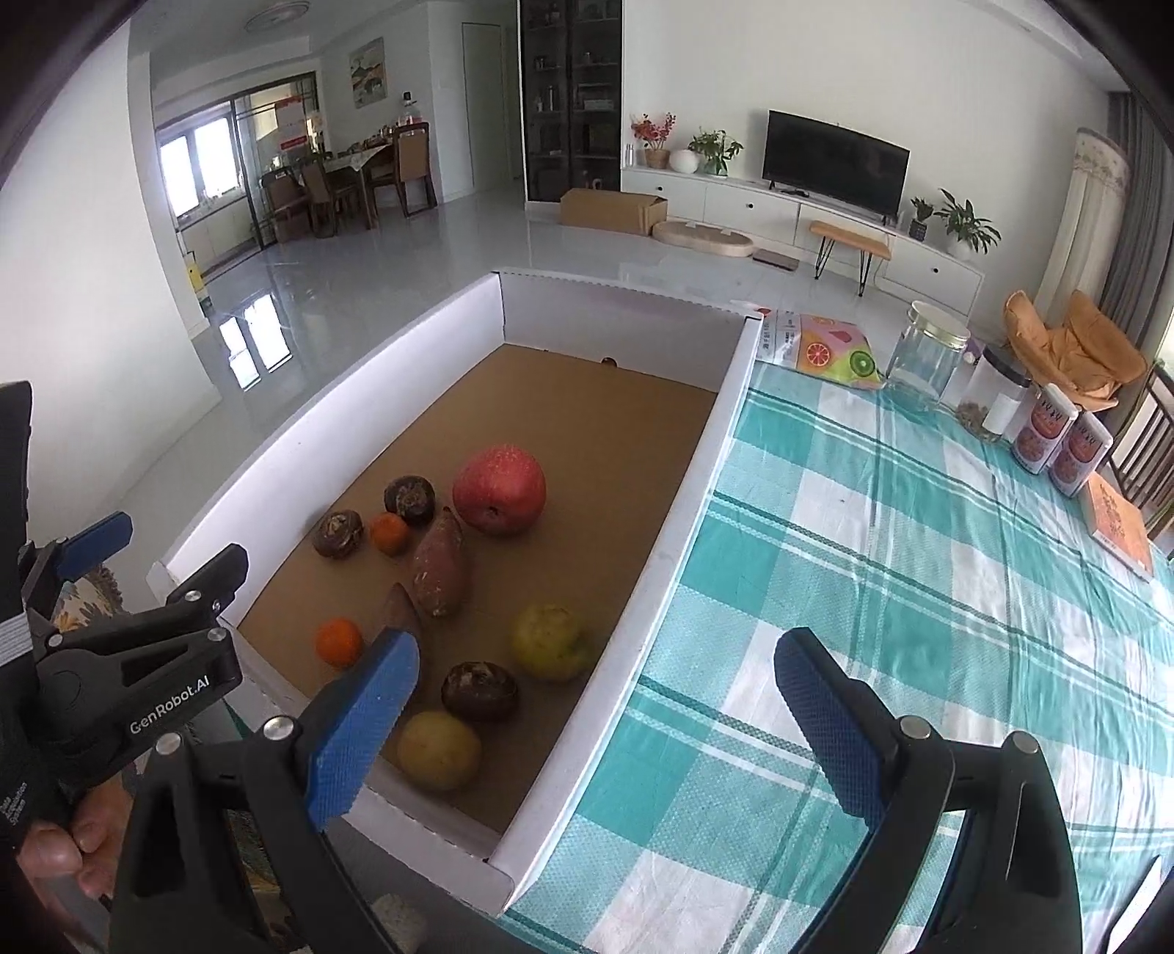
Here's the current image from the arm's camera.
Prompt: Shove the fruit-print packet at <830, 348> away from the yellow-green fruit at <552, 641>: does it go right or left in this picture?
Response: right

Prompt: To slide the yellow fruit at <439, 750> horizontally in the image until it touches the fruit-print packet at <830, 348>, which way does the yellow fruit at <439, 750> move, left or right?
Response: right

